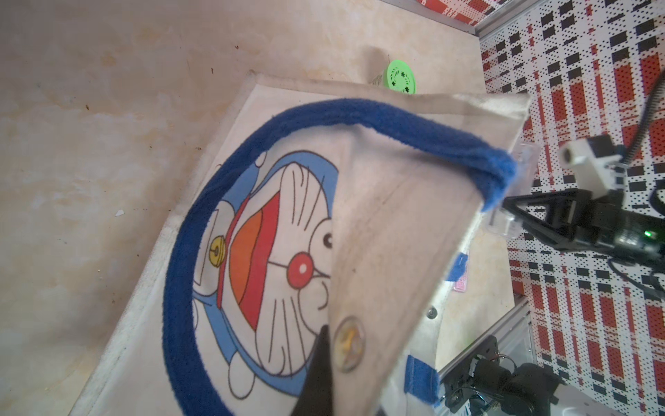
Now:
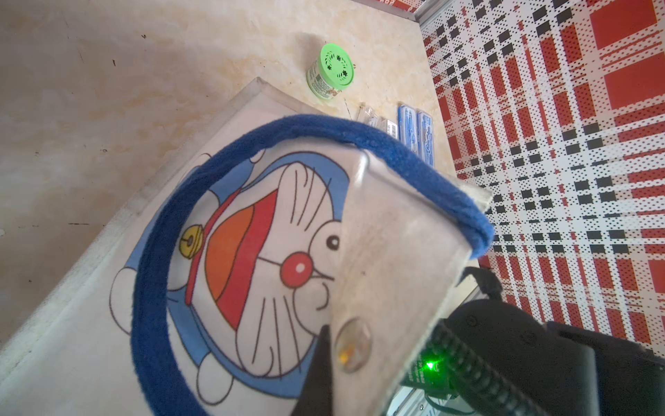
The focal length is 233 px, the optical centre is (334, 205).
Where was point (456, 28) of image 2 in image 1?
[519, 45]
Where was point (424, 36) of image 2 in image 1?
[482, 50]
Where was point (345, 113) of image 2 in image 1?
hidden
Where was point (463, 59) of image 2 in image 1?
[523, 78]
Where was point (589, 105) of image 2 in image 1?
[663, 142]
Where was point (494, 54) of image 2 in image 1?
[558, 77]
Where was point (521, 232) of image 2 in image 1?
[564, 264]
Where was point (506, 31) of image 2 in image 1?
[576, 54]
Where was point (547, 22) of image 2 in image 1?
[625, 49]
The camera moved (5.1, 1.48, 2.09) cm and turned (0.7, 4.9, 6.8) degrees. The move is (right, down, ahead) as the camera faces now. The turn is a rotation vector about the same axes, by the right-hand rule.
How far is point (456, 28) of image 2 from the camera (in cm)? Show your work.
Match in image 1: (519, 45)
Lens distortion: small, but non-square pixels can throw off triangulation
Estimated depth: about 64.4 cm
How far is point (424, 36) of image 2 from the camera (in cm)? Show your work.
Match in image 1: (482, 50)
Lens distortion: small, but non-square pixels can throw off triangulation
Estimated depth: about 70.2 cm
